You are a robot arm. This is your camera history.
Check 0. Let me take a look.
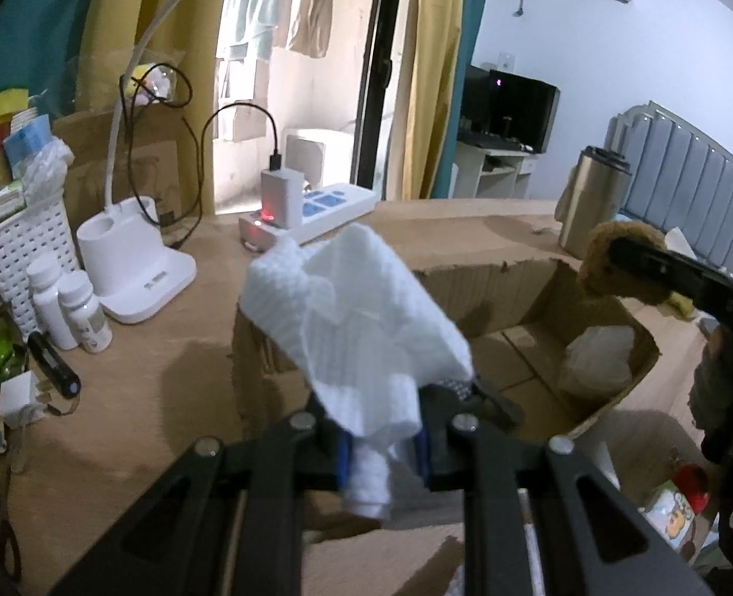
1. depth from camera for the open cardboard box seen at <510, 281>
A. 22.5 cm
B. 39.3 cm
A. 22.5 cm
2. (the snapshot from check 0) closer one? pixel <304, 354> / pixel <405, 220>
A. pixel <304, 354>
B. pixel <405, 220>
A. pixel <304, 354>
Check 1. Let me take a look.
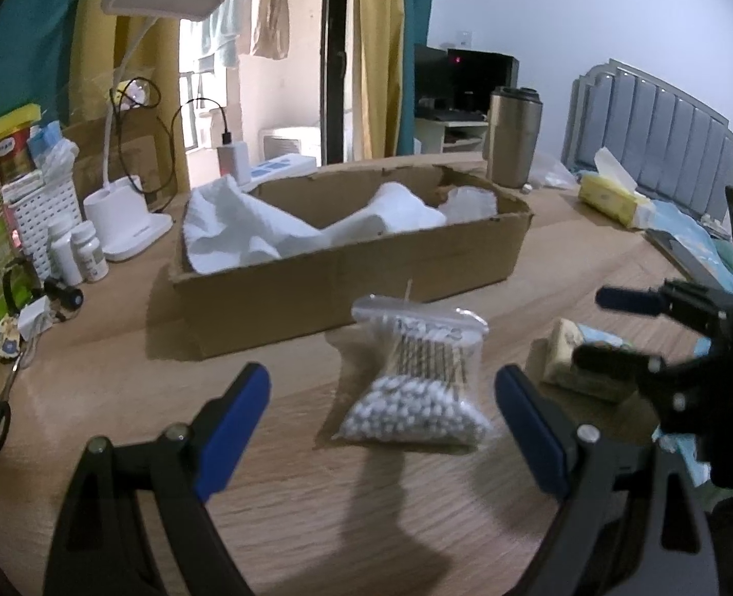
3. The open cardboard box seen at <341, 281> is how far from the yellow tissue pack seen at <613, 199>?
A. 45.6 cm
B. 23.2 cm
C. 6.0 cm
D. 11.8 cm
A. 45.6 cm
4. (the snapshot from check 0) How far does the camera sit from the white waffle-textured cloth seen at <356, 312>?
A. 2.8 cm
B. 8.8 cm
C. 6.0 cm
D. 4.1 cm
B. 8.8 cm
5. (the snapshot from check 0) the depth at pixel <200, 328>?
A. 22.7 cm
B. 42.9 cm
A. 22.7 cm
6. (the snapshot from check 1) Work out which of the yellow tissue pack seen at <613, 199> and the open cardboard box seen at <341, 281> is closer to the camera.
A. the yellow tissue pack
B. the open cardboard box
B. the open cardboard box
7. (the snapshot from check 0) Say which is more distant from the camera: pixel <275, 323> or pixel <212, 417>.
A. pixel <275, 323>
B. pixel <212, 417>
B. pixel <212, 417>
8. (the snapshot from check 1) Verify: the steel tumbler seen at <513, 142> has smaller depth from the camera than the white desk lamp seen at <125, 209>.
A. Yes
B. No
B. No
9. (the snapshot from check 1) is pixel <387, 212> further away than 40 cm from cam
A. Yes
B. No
B. No
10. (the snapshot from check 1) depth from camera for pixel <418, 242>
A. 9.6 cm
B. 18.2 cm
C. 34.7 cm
B. 18.2 cm
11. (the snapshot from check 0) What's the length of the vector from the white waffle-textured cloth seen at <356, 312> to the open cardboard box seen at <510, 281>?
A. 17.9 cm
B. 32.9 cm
A. 17.9 cm
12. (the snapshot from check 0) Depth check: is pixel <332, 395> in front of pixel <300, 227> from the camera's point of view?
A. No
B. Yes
B. Yes
